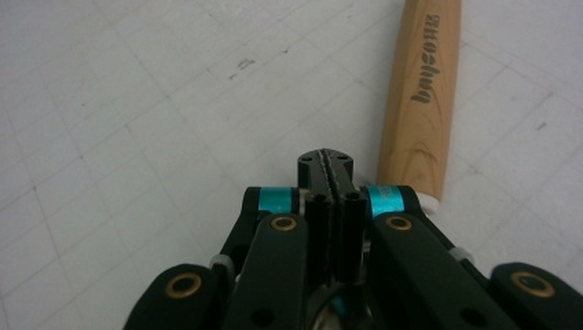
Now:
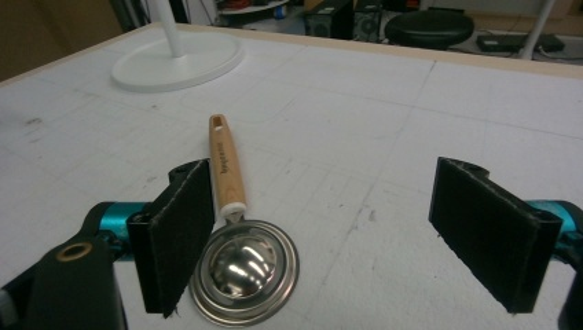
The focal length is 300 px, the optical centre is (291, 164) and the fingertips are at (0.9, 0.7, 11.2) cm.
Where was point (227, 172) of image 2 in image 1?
[428, 101]
